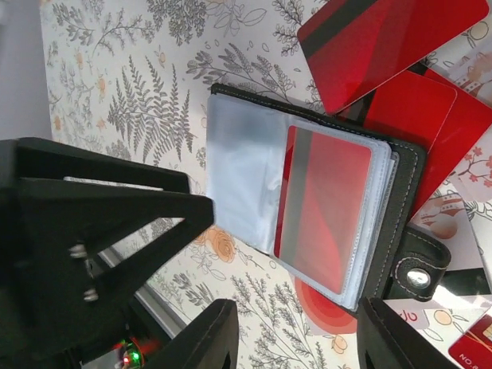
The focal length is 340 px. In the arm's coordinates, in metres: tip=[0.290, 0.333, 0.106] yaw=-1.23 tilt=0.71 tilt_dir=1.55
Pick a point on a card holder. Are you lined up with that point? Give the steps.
Card holder: pixel (393, 249)
Spot straight below the gripper: (426, 230)
Gap right in the image ~ -0.013 m
Gap up in the image ~ -0.010 m
Image right, in the arm's axes = (cos(yaw), sin(yaw)) = (cos(-1.23), sin(-1.23)) = (0.334, -0.942)
Image up, in the arm's axes = (-sin(yaw), cos(yaw)) = (0.942, 0.334)
Move = gap right * image right + gap up * image up = -0.013 * (0.334, -0.942) + (-0.010) * (0.942, 0.334) = (-0.014, 0.009) m
Goal = tip + move = (0.290, 0.333) + (-0.014, 0.009) = (0.276, 0.342) m
Length of the move = sqrt((-0.014)**2 + 0.009**2) = 0.017 m
Lined up (within 0.02 m)? 0.017 < 0.02, so yes
